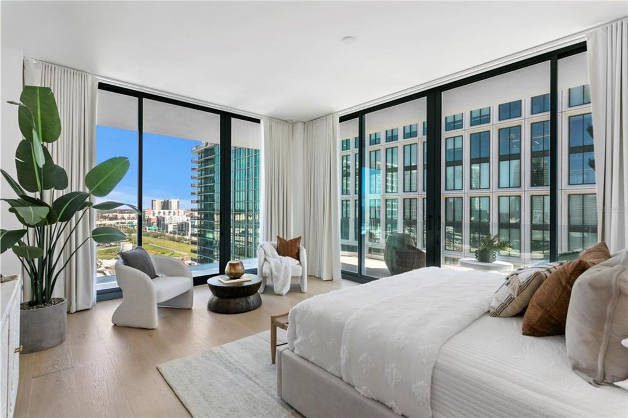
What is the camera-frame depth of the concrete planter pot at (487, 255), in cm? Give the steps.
Opposite edges: (474, 254), (496, 257)
Physical size across the view ≈ 24.7 cm
Apparent size = √((496 - 474)² + (257 - 254)²) = 22 px
Focal length ≈ 320 px
Depth = focal length × physical size / apparent size = 320 × 24.7 / 22 = 359.3 cm
